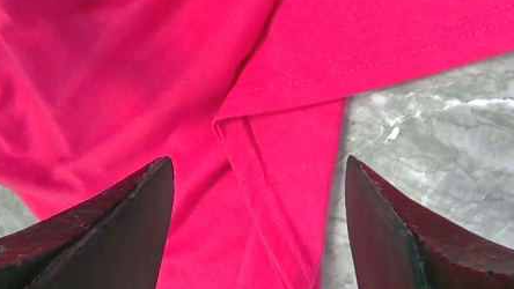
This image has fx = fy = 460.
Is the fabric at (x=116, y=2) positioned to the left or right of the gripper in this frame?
Left.
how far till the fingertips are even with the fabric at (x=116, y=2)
Roughly 15.5 cm ahead of the tips.
